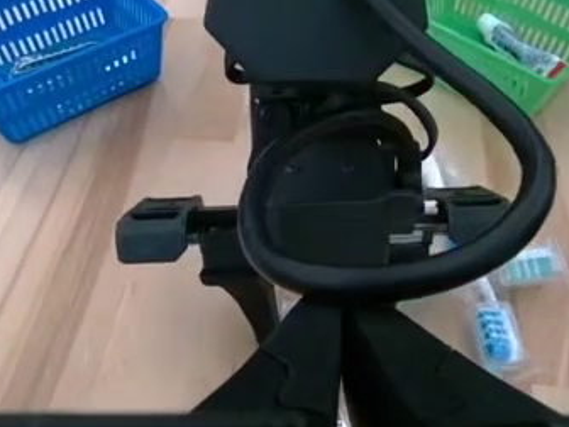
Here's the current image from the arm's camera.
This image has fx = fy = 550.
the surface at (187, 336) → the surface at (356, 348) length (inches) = 9.3
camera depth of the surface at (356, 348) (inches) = 3.4
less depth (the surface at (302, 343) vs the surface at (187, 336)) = surface at (302, 343)
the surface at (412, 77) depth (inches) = 17.5
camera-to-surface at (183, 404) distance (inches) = 11.2
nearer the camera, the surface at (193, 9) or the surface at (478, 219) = surface at (478, 219)
